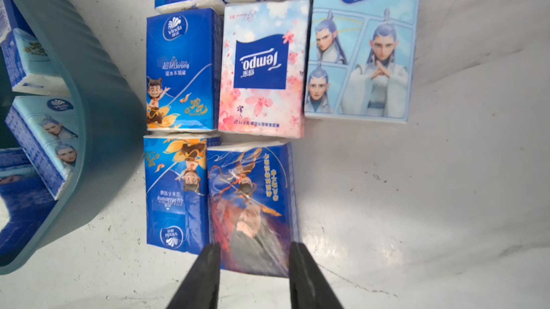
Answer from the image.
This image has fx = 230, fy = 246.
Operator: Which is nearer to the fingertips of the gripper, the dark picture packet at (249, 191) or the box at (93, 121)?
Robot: the dark picture packet
